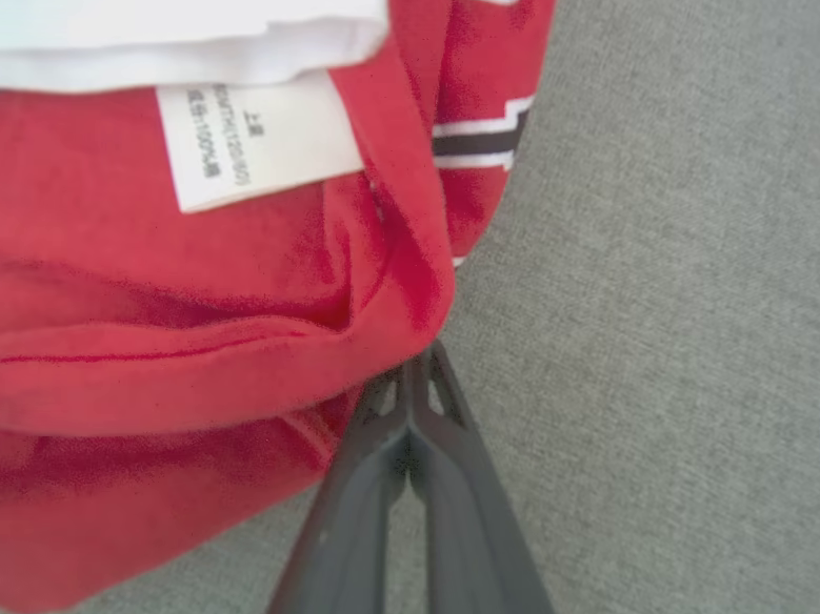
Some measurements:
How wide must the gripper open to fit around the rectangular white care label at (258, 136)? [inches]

0.7 inches

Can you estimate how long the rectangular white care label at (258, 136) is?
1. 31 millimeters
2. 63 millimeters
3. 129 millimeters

1. 31 millimeters

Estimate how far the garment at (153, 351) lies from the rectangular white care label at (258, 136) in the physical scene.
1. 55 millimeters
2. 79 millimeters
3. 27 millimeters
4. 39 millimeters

4. 39 millimeters

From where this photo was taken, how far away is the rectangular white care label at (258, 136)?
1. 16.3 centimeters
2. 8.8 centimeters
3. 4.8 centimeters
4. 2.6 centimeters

2. 8.8 centimeters

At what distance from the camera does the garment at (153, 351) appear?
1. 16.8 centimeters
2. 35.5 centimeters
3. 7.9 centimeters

3. 7.9 centimeters

